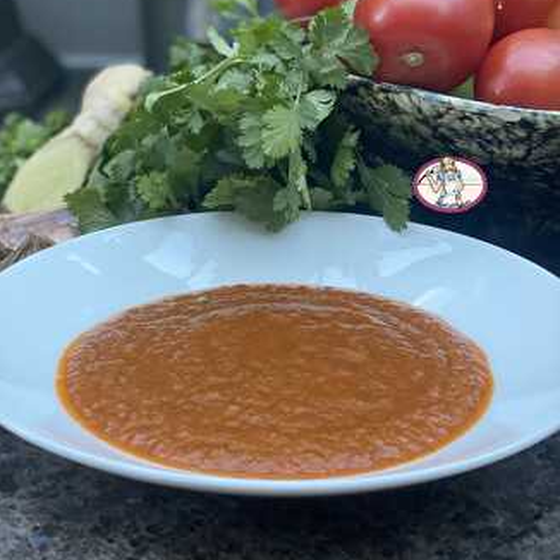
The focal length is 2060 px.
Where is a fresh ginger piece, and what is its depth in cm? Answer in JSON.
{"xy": [76, 143], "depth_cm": 115.6}
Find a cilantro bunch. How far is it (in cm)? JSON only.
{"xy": [248, 129], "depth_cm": 100.5}
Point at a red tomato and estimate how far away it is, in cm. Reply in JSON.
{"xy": [426, 21], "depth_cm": 99.7}
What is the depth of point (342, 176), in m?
1.02
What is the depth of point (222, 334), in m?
0.95
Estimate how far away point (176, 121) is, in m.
1.04
